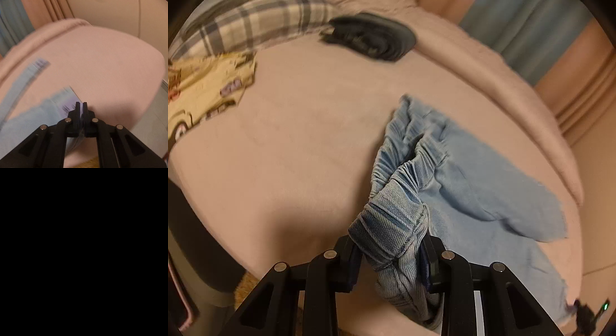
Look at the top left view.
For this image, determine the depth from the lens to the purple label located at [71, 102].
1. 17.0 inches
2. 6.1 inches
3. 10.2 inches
2
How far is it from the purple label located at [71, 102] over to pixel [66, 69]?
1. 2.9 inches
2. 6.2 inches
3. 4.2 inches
3
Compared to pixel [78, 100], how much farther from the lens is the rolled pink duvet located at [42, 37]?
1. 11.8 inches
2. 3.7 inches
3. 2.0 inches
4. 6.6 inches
1
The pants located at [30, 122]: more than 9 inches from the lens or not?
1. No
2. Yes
1
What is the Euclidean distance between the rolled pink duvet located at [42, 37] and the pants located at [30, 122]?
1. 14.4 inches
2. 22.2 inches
2
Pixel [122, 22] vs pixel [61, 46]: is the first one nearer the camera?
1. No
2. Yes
1
